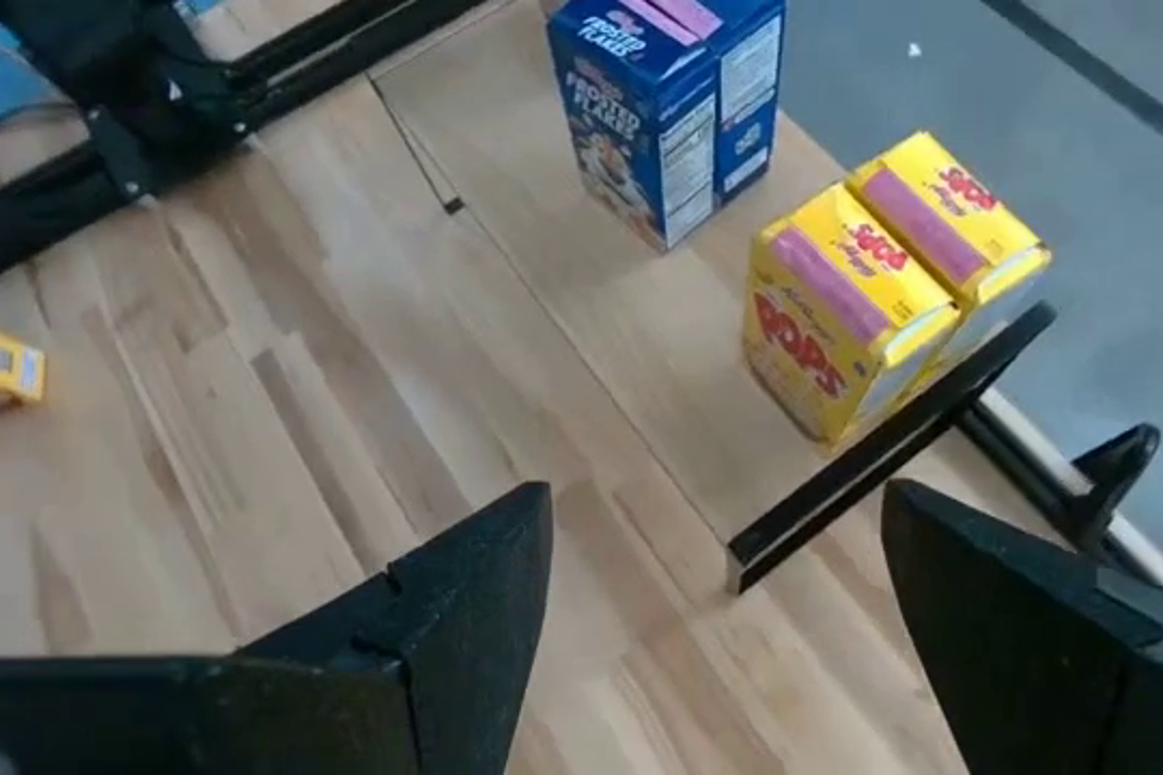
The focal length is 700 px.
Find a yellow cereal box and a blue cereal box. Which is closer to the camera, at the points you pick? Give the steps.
Yellow cereal box: pixel (849, 321), depth ≈ 25.5 cm
Blue cereal box: pixel (668, 63), depth ≈ 30.0 cm
Compare the depths: 25.5 < 30.0
Closer to the camera: yellow cereal box
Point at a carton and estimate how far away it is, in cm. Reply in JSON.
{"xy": [940, 212], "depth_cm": 26.3}
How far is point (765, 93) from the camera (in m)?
0.355
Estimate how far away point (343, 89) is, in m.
0.678
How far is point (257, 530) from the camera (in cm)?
51.8
